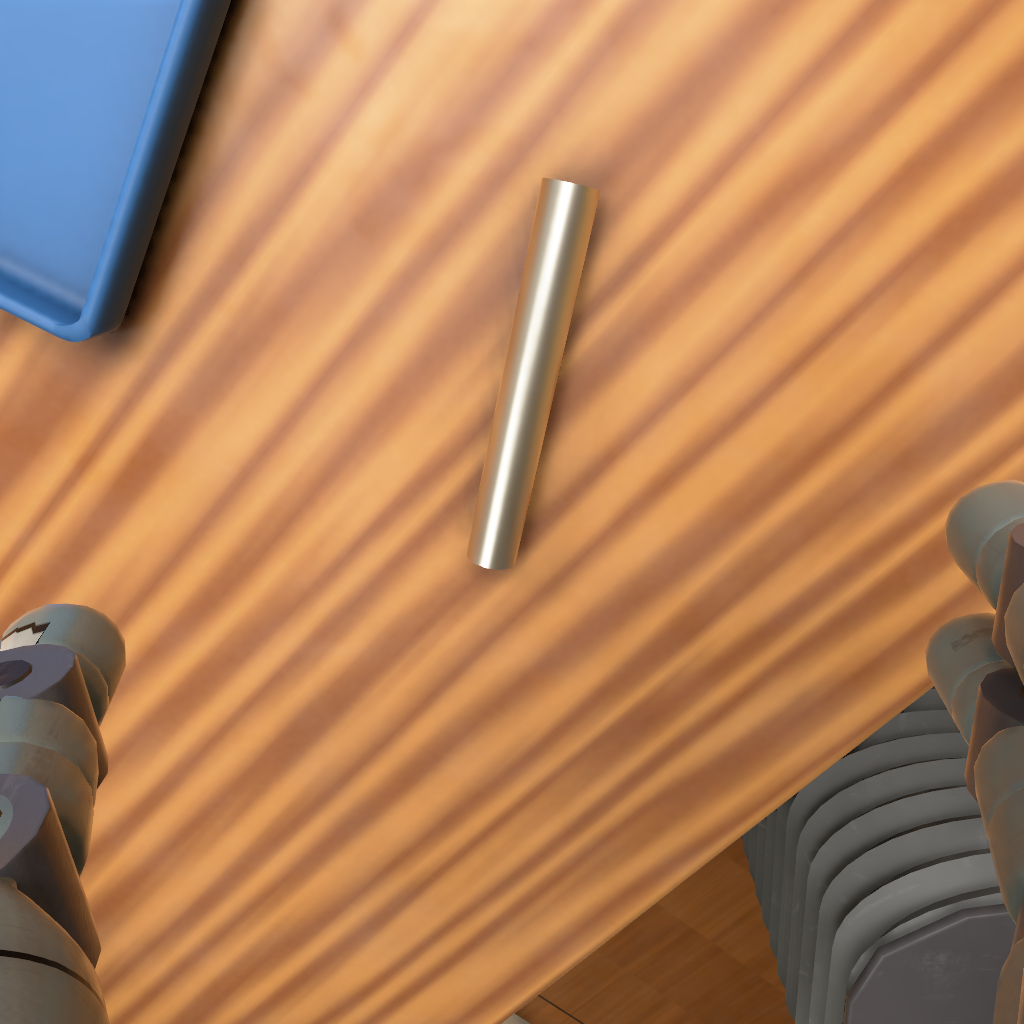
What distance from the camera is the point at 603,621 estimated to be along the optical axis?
0.328 m

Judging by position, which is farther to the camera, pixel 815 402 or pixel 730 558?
pixel 730 558

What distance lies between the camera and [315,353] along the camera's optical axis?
0.290 meters

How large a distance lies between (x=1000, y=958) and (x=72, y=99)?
0.606 m

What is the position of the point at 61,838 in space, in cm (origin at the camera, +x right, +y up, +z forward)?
(-4.6, -3.3, 7.9)

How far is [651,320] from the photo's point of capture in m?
0.283

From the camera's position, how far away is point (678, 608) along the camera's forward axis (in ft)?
1.066

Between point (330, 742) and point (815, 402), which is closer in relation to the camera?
point (815, 402)

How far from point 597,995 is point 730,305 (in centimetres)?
156.6

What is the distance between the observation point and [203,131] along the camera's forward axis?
0.264 meters

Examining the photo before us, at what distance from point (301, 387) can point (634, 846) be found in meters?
0.262

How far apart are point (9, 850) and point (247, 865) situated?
352 millimetres

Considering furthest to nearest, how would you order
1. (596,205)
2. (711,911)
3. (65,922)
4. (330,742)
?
1. (711,911)
2. (330,742)
3. (596,205)
4. (65,922)

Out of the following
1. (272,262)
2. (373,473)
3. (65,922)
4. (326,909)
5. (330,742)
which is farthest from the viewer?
(326,909)

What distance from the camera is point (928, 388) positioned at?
289 millimetres

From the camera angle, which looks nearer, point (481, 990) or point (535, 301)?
point (535, 301)

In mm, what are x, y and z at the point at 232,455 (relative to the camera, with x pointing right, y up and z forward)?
(-110, 22, 305)

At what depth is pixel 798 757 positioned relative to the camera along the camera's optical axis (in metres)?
0.351

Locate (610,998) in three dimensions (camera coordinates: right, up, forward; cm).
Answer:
(18.9, -93.4, 148.3)

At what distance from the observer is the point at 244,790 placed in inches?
14.38

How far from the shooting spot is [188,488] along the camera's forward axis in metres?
0.311

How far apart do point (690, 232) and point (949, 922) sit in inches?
16.24

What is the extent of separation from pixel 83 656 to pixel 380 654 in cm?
22.5
